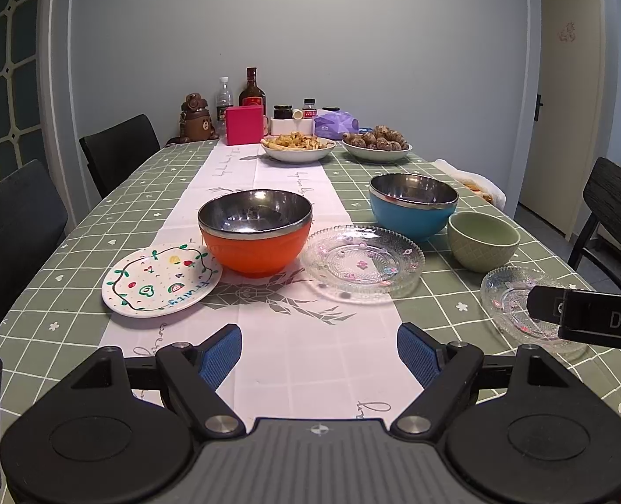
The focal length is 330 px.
Question: What depth does the camera see the point at column 404, row 243 at?
(A) 16.4 inches
(B) 31.1 inches
Answer: (A)

Question: Not the pixel distance, the real one: how far is the point at column 170, row 257 from the point at column 404, row 243?
(A) 2.8 inches
(B) 5.8 inches
(C) 24.7 inches
(D) 12.0 inches
Answer: (D)

Question: Measure the point at column 569, row 89 to the point at column 327, row 1, straight line.
(A) 167.8 inches
(B) 82.9 inches
(C) 41.0 inches
(D) 20.3 inches
Answer: (B)

Question: Compute the depth of the point at column 327, row 1 in camera coordinates.
(A) 27.0 inches
(B) 19.1 inches
(C) 54.1 inches
(D) 38.2 inches
Answer: (D)

Question: how far away is the point at column 165, row 10 from the camera in this shot
(A) 8.3 inches
(B) 71.8 inches
(C) 35.0 inches
(D) 17.1 inches
Answer: (C)

Question: How far is the point at column 165, row 10 away from the point at column 331, row 155?
(A) 75.5 inches
(B) 34.9 inches
(C) 16.2 inches
(D) 7.5 inches
Answer: (B)

Question: Please report the distance between the lens and the point at column 331, row 155.
(A) 73.7 inches
(B) 34.3 inches
(C) 16.0 inches
(D) 158.3 inches
Answer: (B)

Question: How much further from the camera does the point at column 553, row 129 appear to be than the point at column 569, row 89?
(A) 12.0 inches
(B) 18.9 inches
Answer: (A)

